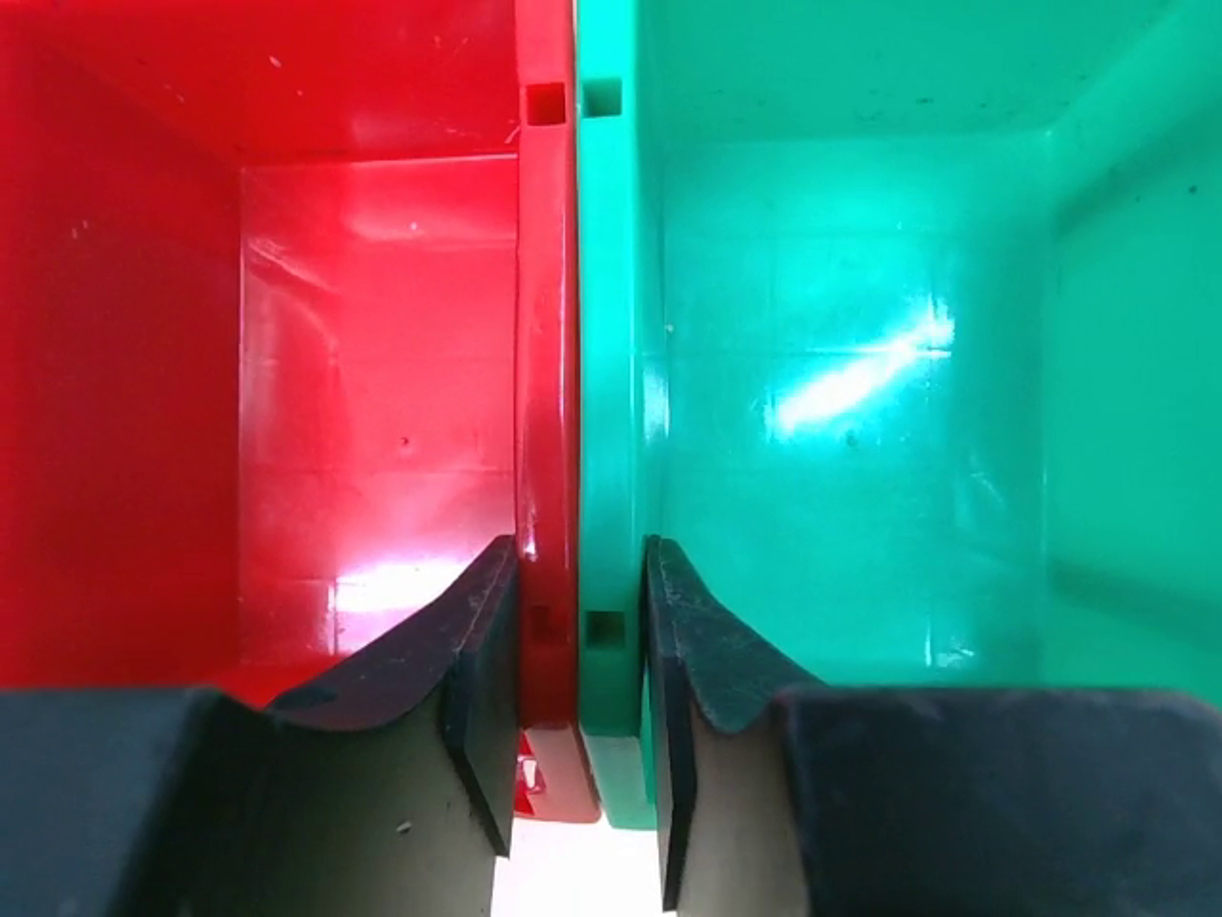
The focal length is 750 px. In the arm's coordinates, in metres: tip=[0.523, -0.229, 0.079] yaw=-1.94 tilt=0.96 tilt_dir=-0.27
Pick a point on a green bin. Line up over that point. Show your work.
Green bin: pixel (902, 239)
Going straight down, the gripper lands at: (587, 550)
Gap right in the image ≈ 0.078 m
Gap up in the image ≈ 0.083 m
Image right, in the arm's axes = (cos(yaw), sin(yaw)) = (cos(-1.94), sin(-1.94)) = (-0.361, -0.933)
Image up, in the arm's axes = (-sin(yaw), cos(yaw)) = (0.933, -0.361)
Move = gap right * image right + gap up * image up = 0.078 * (-0.361, -0.933) + 0.083 * (0.933, -0.361) = (0.049, -0.103) m
Target = tip + move = (0.523, -0.229) + (0.049, -0.103) = (0.572, -0.332) m
Distance to move = sqrt(0.049^2 + (-0.103)^2) = 0.114 m
Lined up to begin with (within 0.02 m)? 0.114 >= 0.02, so no
